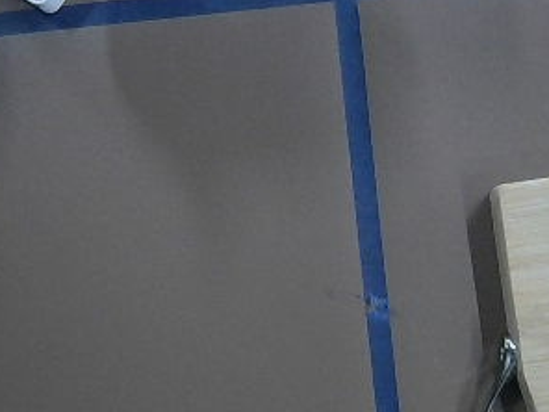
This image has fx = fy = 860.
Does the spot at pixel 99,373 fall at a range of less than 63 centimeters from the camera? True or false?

True

